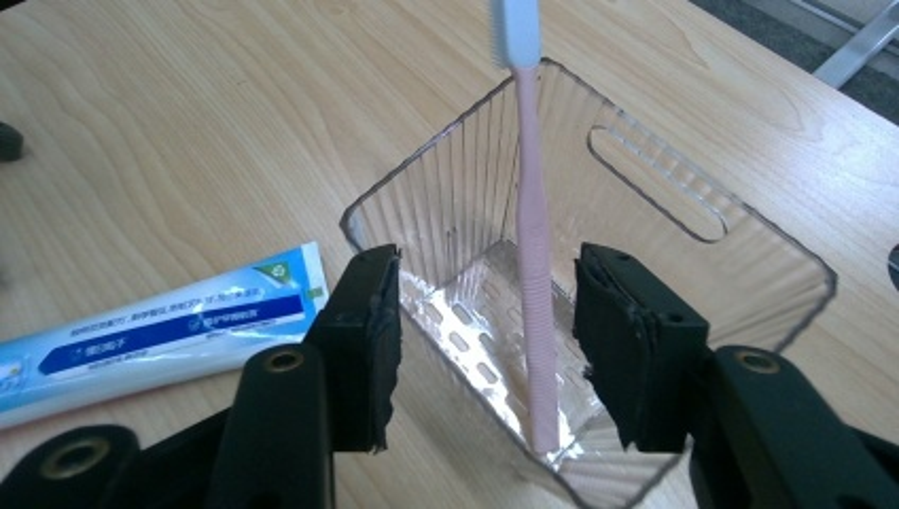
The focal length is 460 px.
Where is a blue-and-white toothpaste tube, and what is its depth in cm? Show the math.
Pixel: (183, 336)
Opposite edges: (147, 300), (173, 381)
Span in pixels = √((173 - 147)² + (381 - 300)²) = 85 px
Actual span ≈ 4.0 cm
Depth = focal length · actual span / span in pixels = 460 · 4.0 / 85 = 21.6 cm
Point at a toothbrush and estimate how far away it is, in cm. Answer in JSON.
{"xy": [507, 34], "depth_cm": 14.3}
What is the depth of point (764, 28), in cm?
116.5
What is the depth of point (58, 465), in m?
0.052
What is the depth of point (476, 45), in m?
0.320
